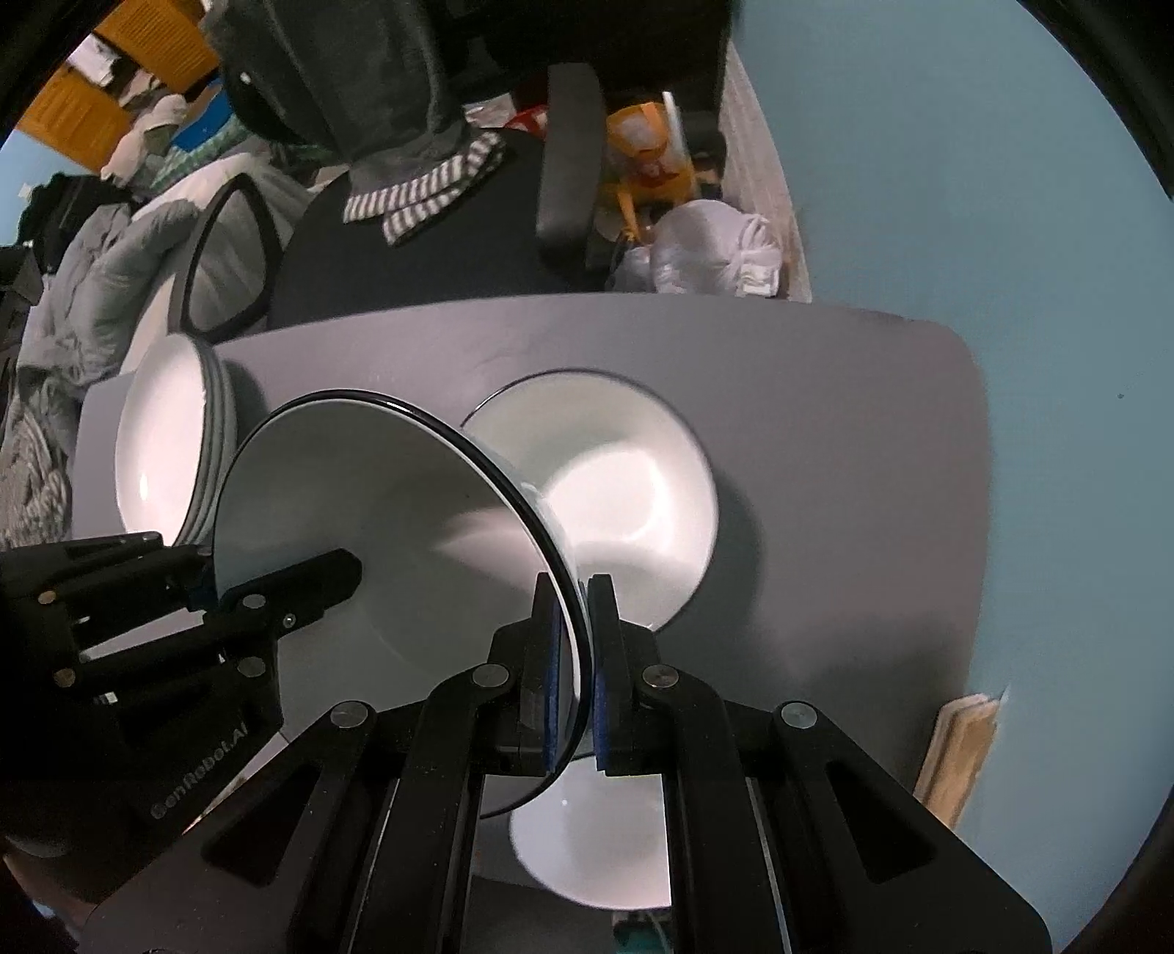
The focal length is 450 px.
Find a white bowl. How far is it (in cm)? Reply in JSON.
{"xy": [625, 481], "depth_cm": 20.6}
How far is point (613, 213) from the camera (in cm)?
71.5
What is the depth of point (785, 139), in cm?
44.2
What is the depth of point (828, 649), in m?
0.20
